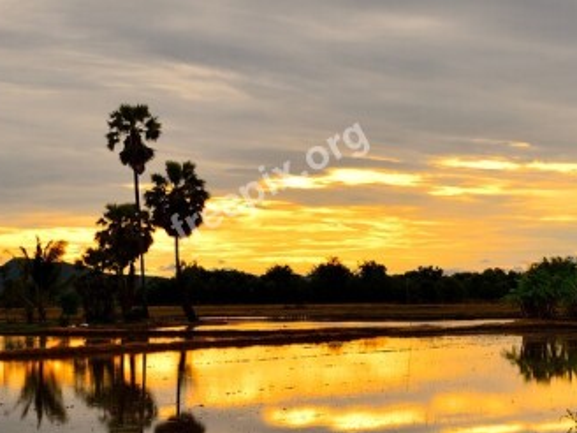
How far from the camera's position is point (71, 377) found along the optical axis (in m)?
37.9

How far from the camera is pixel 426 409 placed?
28864 mm

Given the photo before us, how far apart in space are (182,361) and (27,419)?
16896mm

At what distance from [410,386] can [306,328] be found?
32.4m

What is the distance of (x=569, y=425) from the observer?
25.9m

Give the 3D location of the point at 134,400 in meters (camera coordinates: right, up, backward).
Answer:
(-5.15, -6.19, -30.98)

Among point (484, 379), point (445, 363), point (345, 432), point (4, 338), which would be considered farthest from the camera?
point (4, 338)

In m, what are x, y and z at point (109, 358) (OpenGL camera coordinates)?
(-8.76, -7.01, -45.53)

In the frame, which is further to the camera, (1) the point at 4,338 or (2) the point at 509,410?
(1) the point at 4,338

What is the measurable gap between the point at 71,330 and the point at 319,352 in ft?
87.2

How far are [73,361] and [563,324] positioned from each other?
1633 inches

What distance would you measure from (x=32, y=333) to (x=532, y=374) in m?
38.9

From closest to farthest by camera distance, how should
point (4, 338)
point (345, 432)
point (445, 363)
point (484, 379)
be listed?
1. point (345, 432)
2. point (484, 379)
3. point (445, 363)
4. point (4, 338)

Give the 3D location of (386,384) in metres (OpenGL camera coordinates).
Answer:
(3.75, -6.47, -35.14)

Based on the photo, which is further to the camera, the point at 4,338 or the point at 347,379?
the point at 4,338

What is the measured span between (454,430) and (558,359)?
20.6 metres

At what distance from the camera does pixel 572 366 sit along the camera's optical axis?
40662 mm

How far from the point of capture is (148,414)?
2802 cm

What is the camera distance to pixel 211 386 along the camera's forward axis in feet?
113

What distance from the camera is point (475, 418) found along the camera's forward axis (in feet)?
89.1

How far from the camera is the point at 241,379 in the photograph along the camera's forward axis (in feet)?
121

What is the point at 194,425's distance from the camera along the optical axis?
2609 cm
